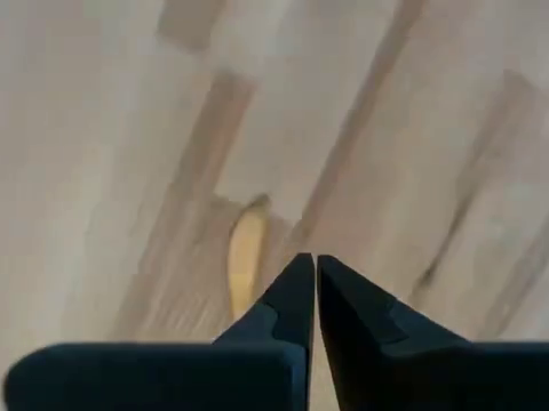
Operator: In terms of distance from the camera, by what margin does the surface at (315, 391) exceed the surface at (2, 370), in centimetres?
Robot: The additional distance from the camera to the surface at (315, 391), beyond the surface at (2, 370), is 3.1 cm.
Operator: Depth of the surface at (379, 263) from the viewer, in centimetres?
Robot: Seen from the camera, the surface at (379, 263) lies at a depth of 18.8 cm.
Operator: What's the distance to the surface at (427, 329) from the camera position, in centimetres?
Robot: The distance from the camera to the surface at (427, 329) is 6.3 cm.
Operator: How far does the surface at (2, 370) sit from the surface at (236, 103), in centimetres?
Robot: The surface at (236, 103) and the surface at (2, 370) sit about 16.2 cm from each other.
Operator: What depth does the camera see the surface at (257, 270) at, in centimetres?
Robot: From the viewpoint of this photo, the surface at (257, 270) is 17.8 cm away.
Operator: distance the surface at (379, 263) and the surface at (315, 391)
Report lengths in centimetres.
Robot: Measured point to point, the surface at (379, 263) and the surface at (315, 391) are 8.1 cm apart.
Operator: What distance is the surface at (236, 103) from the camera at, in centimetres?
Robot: The camera sees the surface at (236, 103) at a depth of 15.6 cm.
